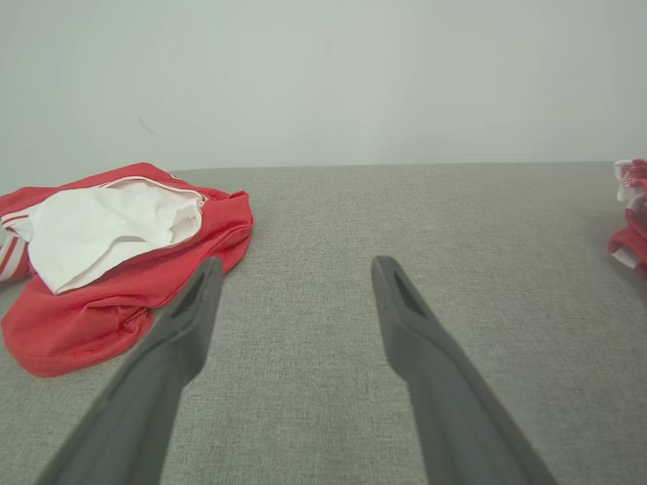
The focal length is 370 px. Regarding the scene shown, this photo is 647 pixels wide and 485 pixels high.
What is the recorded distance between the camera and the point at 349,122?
61.3 centimetres

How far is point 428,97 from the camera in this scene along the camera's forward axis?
23.53 inches

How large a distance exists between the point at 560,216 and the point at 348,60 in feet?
1.255

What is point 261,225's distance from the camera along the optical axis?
33.0 centimetres

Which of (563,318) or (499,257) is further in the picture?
(499,257)

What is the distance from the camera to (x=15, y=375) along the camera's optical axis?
20.6 centimetres

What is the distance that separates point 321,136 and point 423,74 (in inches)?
7.10

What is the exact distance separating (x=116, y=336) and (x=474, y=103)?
604 mm

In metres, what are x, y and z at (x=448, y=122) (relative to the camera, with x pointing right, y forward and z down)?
(0.202, 0.618, -0.195)

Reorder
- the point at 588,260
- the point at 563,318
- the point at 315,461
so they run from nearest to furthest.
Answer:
the point at 315,461, the point at 563,318, the point at 588,260

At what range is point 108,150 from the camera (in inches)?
24.46

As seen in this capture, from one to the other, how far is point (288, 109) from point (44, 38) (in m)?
0.398

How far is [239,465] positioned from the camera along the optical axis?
6.64 inches

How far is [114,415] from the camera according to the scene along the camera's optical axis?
0.058 meters

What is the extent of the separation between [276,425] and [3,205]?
27.4 centimetres

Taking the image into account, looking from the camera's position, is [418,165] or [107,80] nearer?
[418,165]

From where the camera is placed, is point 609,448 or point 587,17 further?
point 587,17

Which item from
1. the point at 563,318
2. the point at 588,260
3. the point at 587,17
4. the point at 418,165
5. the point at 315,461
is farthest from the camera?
the point at 587,17

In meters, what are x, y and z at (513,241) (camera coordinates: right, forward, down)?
(0.151, 0.302, -0.001)

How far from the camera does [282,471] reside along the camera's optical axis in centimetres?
16.8

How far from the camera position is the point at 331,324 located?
0.769 feet

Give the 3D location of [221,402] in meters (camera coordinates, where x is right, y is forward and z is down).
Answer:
(-0.056, 0.193, 0.088)

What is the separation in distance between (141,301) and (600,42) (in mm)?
711
